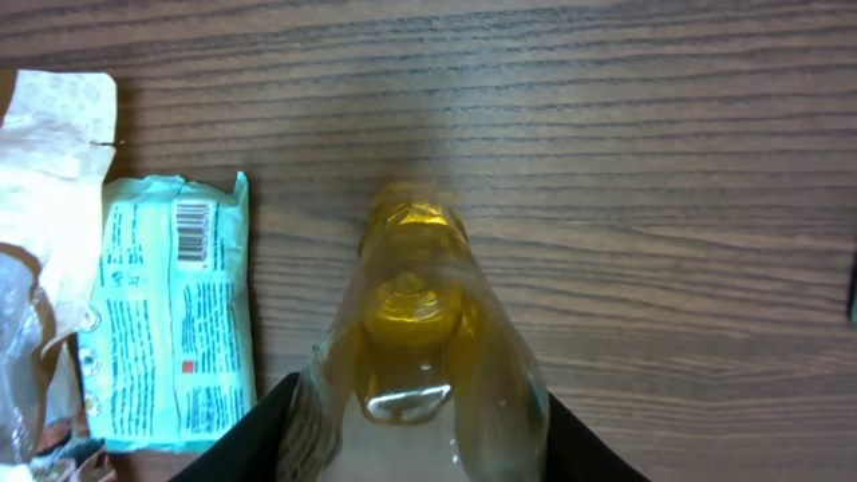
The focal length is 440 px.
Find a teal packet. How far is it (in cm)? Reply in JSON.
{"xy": [165, 348], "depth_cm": 18.5}
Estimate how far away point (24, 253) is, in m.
0.170
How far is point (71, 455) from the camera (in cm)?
19.2
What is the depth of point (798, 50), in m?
0.197
